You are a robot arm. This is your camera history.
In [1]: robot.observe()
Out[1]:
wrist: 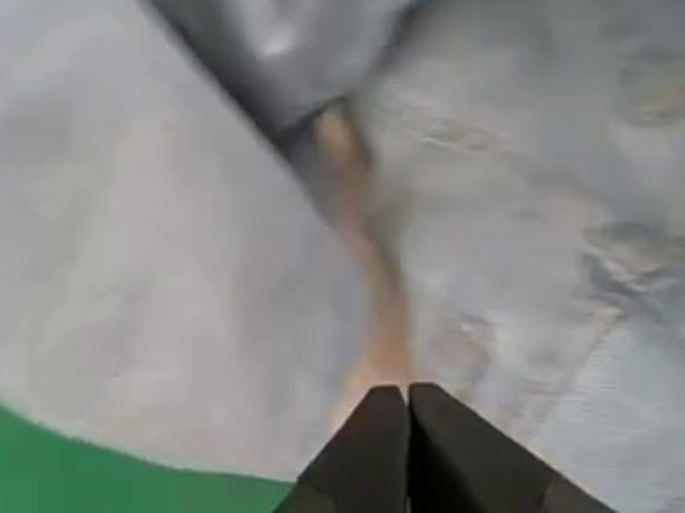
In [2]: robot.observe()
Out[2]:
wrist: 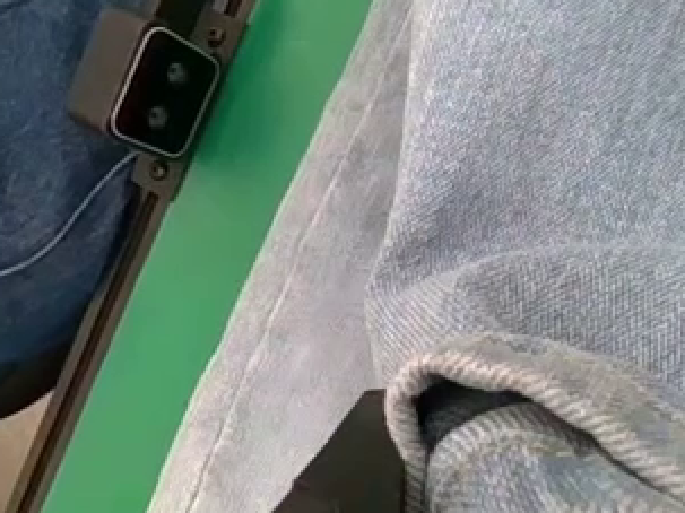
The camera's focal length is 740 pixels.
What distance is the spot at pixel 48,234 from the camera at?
Roughly 33.2 centimeters.
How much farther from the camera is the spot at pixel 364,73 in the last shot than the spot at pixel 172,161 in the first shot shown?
4.9 centimeters.
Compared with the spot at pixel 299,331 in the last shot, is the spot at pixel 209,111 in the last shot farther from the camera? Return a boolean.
True
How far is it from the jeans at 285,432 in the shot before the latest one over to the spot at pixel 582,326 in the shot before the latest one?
Roughly 10.7 centimeters.
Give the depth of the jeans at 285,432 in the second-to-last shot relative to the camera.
Roughly 25.4 centimeters.
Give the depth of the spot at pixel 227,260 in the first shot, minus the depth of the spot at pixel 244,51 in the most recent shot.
-6.7 centimeters.
